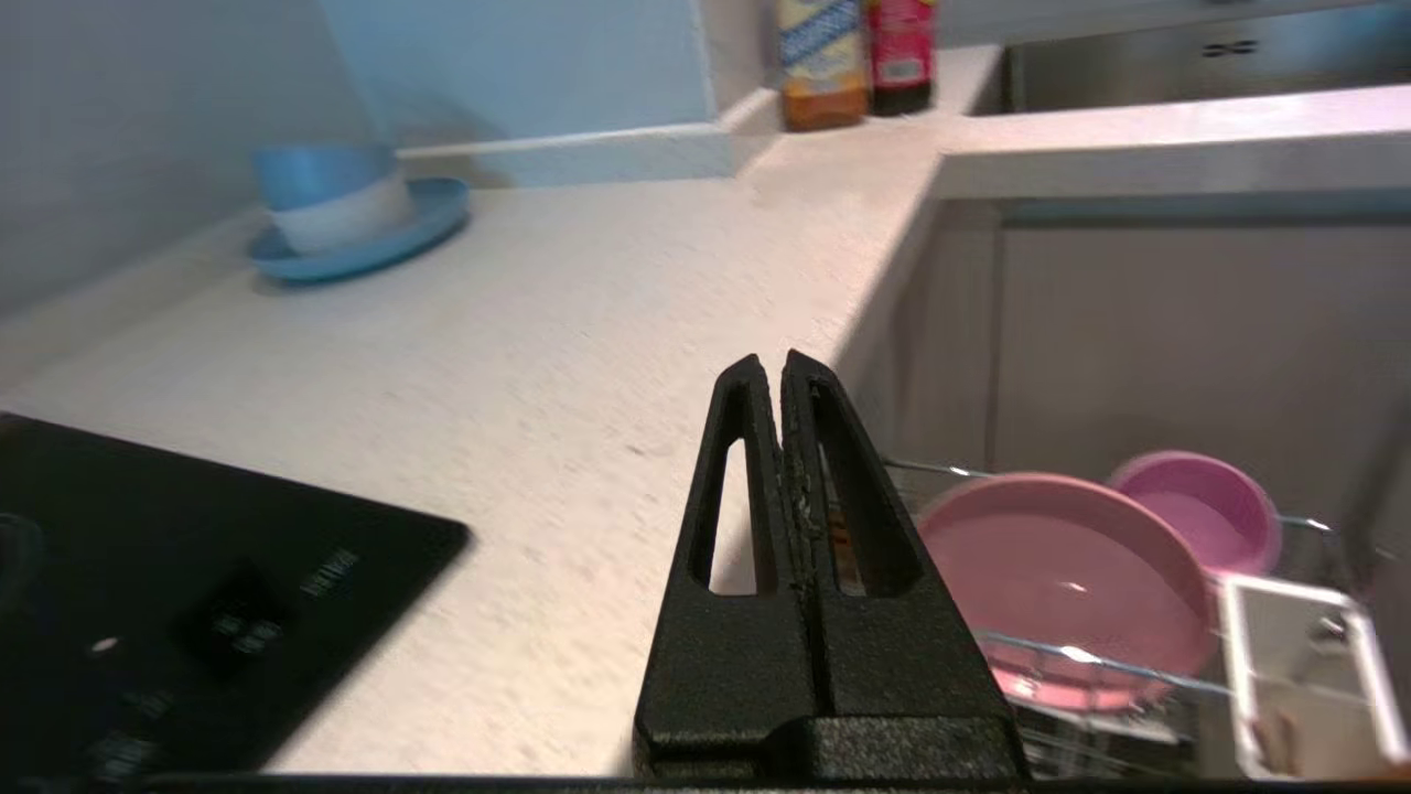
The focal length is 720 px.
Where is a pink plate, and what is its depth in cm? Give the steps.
Location: (1070, 571)
Endpoints: (1018, 473), (1138, 699)
Apparent size = √((1138 - 1018)² + (699 - 473)²) = 256 px
Actual size ≈ 17.5 cm
Depth = focal length × actual size / apparent size = 720 × 17.5 / 256 = 49.2 cm
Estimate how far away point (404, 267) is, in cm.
56.0
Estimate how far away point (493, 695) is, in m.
0.21
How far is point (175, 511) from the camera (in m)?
0.31
